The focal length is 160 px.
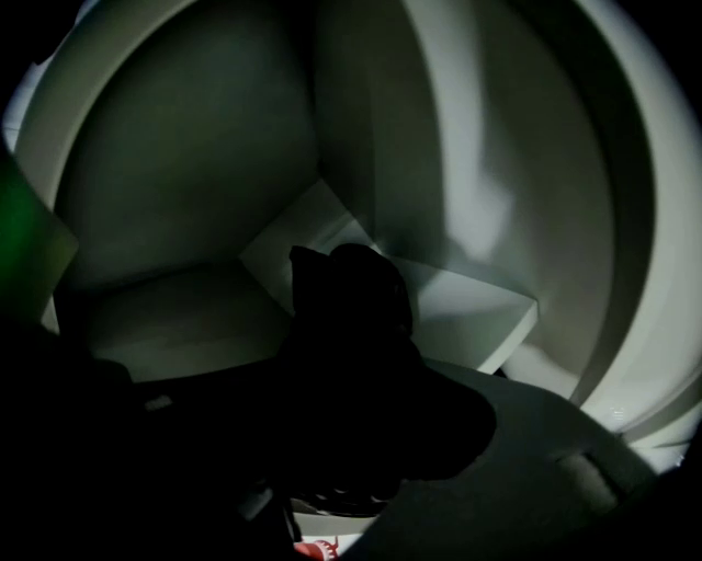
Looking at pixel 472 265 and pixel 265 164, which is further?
pixel 265 164

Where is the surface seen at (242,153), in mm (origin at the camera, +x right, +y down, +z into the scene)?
(-118, -133, 139)

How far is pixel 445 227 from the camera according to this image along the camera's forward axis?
11.5 cm

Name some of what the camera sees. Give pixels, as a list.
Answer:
- black folded umbrella (348, 299)

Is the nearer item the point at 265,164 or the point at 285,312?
the point at 265,164

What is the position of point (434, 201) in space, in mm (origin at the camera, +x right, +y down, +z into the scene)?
(59, -53, 105)

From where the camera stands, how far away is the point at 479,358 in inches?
2.97

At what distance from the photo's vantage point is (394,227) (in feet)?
0.690

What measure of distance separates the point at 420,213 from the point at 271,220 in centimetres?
34.8

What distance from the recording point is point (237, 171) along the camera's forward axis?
0.156m

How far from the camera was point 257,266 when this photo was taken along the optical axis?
387 mm

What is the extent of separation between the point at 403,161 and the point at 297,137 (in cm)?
16.8

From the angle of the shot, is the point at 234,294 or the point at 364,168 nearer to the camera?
the point at 364,168

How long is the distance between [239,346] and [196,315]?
7.5 cm

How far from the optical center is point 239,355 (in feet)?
0.637

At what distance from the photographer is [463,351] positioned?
0.087 meters

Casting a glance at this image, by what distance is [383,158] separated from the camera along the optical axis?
11.9 cm

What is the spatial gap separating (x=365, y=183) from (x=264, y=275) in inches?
13.06
